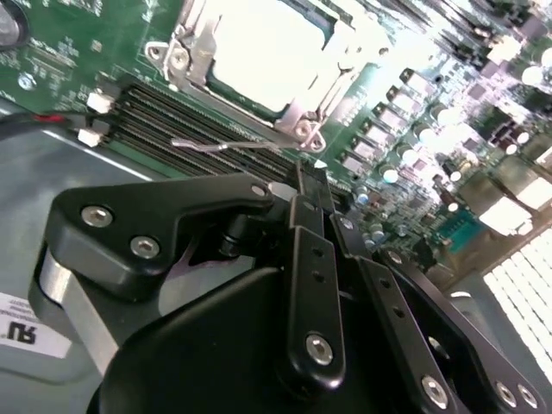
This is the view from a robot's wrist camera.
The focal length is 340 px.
How far back is the spot at pixel <527, 28> relative to the spot at pixel <323, 366>, as seen by the camera, in millimetres?

77

How far back is the spot at pixel <381, 99> relative to the spot at pixel <13, 318>, as seen by the camera, in millimetres?

62

how far away is the cpu cover at <290, 109> from the spot at pixel <21, 162>
(in millimetres)

127

Give me the range from the camera to the cpu cover at <290, 109>. (in millimetres)

170

Does the spot at pixel <21, 162> lie beyond 200 mm of the camera?

No.

the depth at the spot at pixel <122, 39>, in millimetres?

160

